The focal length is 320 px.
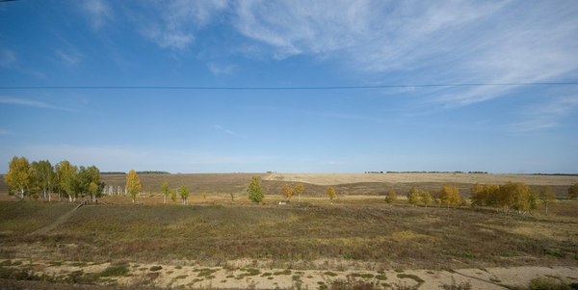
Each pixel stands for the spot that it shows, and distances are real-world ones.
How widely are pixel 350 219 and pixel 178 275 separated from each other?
43736 millimetres

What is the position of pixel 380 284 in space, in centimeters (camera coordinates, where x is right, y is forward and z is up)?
(665, 2323, -1020)

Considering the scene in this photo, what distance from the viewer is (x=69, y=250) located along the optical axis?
3481 cm

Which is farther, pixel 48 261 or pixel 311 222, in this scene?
pixel 311 222

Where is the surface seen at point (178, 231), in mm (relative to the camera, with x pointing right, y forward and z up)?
(-17111, 49375, -13449)

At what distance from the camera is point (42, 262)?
29156mm

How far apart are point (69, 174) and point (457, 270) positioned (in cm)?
8418

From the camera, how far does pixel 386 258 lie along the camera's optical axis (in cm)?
3225

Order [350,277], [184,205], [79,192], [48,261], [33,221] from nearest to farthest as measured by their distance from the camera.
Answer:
[350,277], [48,261], [33,221], [184,205], [79,192]

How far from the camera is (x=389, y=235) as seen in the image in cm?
4675

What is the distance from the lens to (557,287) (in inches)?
891

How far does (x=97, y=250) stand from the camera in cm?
3503

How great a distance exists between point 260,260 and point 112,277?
12.8m

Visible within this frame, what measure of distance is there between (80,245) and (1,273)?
1442 centimetres

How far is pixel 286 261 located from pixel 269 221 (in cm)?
2975

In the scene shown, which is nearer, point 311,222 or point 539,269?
point 539,269

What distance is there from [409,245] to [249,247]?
19.6 meters

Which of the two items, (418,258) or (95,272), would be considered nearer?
(95,272)

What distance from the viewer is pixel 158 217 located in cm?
5725

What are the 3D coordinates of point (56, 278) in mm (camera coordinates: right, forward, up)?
(-17565, 24031, -10110)

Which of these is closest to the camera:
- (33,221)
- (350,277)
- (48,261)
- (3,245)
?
(350,277)

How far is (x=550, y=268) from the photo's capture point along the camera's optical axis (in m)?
29.8

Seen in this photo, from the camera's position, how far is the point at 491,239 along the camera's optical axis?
44.6 meters
